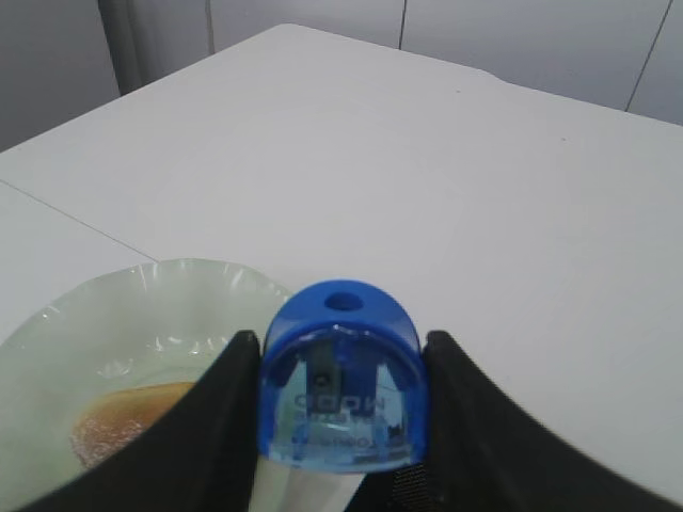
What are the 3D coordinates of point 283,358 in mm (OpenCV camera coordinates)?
(-12, 24, 102)

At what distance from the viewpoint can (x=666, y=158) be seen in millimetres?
649

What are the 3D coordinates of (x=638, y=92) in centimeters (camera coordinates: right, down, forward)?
(45.1, -21.9, 80.7)

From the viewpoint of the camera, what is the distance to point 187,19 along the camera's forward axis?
1216mm

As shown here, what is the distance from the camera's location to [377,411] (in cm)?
10.5

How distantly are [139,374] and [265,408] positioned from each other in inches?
12.76

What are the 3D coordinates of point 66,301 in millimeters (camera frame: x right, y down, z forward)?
(-199, 47, 379)

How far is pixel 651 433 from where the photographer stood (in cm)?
36.4

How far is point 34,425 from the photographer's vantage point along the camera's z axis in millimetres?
333

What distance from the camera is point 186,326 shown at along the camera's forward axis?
16.22 inches

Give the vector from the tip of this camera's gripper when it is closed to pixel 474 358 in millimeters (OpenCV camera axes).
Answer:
(104, 71, 290)

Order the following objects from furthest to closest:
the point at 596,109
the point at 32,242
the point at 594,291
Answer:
the point at 596,109
the point at 32,242
the point at 594,291

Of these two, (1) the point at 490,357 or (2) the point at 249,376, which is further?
(1) the point at 490,357

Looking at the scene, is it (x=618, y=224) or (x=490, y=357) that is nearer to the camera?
(x=490, y=357)

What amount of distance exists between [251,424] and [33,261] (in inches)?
18.79

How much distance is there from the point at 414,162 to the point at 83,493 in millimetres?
601

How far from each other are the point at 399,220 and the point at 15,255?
374mm

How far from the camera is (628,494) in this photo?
0.06 metres

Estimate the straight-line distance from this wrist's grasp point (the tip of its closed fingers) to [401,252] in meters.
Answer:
0.39

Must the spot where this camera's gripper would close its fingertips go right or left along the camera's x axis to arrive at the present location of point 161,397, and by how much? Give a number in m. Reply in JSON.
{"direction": "left", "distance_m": 0.106}

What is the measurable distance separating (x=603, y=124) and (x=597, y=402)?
0.47m

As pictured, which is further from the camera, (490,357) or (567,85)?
(567,85)

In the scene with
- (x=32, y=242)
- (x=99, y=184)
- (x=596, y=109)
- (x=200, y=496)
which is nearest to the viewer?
(x=200, y=496)

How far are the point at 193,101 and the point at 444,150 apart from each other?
37.1 centimetres

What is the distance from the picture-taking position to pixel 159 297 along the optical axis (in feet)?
1.34

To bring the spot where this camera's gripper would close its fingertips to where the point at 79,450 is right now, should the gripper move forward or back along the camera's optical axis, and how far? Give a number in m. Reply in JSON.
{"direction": "forward", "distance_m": 0.183}

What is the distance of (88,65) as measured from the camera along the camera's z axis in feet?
4.11
